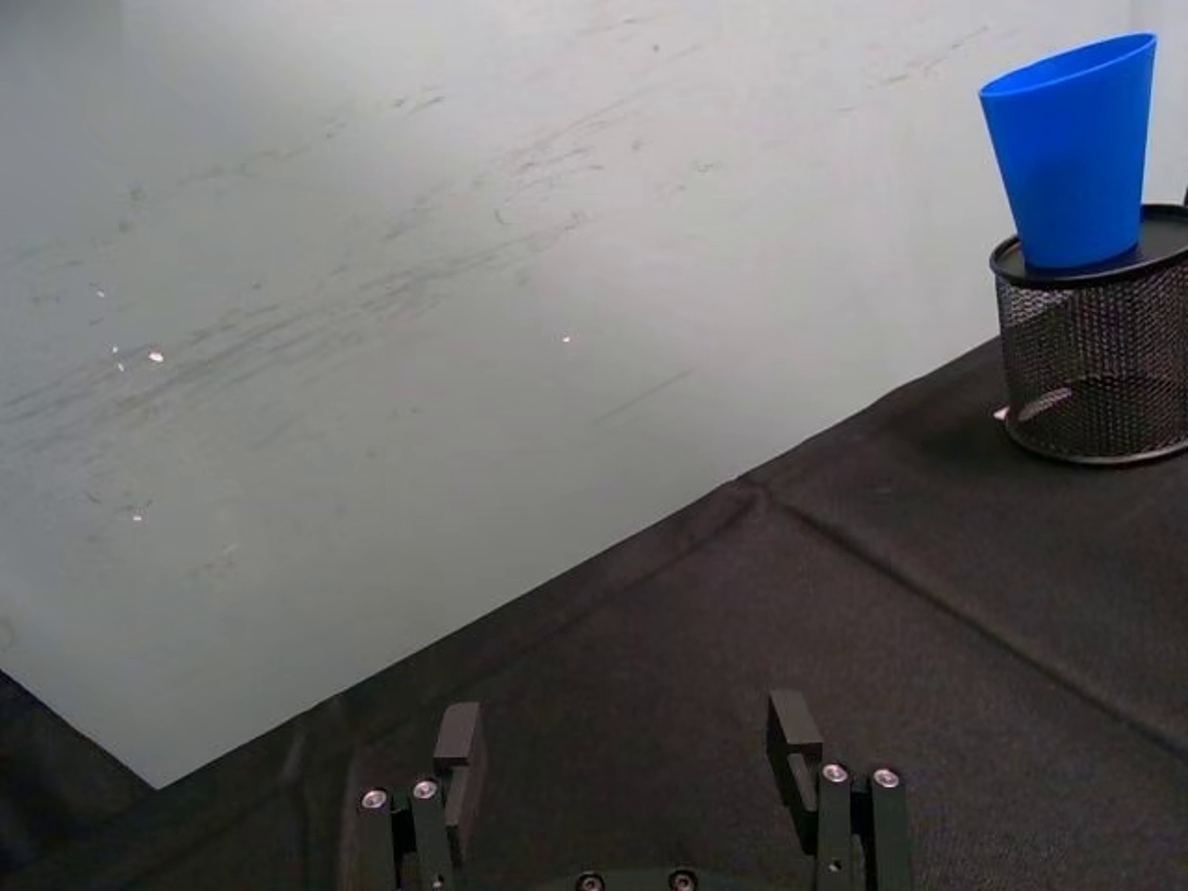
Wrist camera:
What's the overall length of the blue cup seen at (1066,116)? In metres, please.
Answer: Looks like 0.090 metres.
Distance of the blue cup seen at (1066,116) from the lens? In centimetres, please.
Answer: Around 28.8 centimetres.
